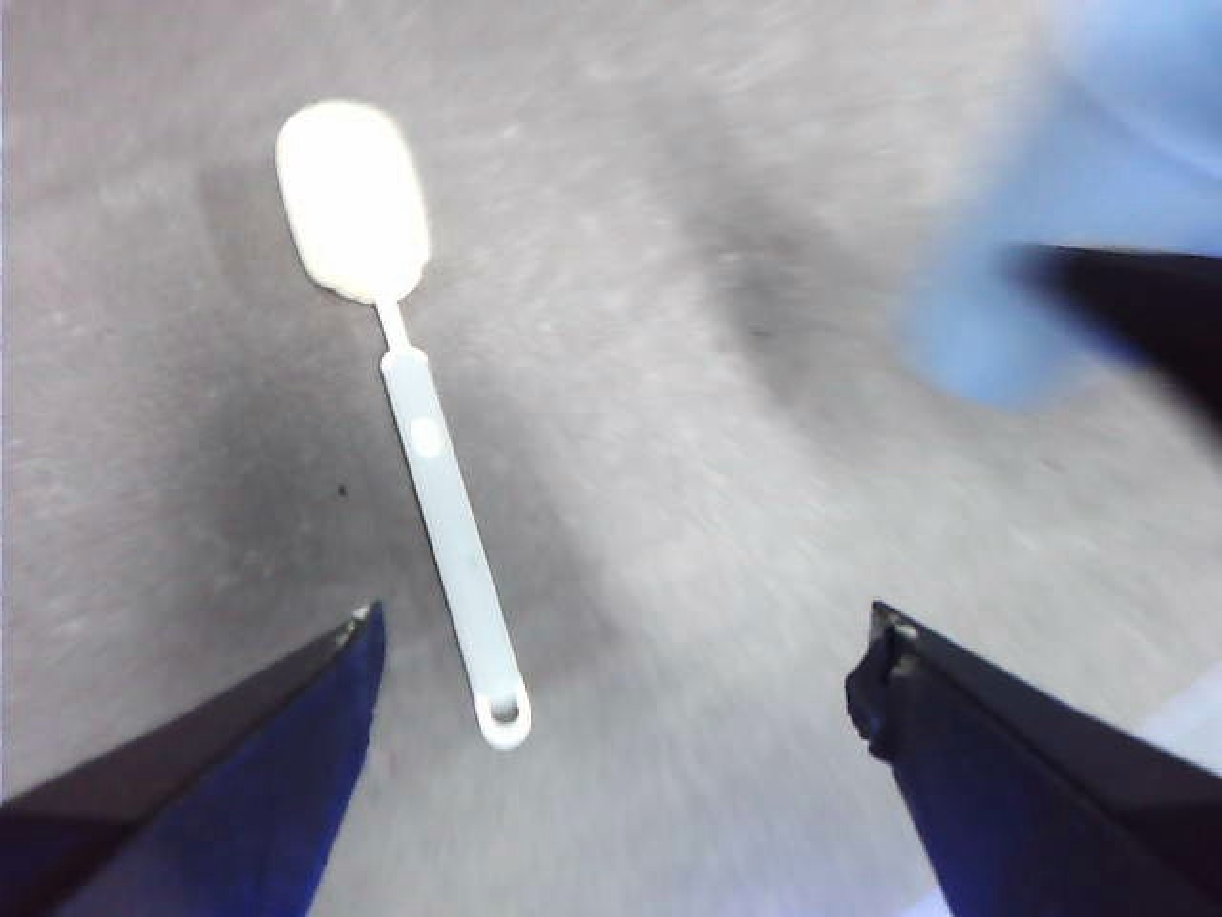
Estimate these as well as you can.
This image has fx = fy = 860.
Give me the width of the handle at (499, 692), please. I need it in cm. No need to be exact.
2 cm.
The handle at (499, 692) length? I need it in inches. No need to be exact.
7 in.
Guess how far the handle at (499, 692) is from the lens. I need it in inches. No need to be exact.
13 in.
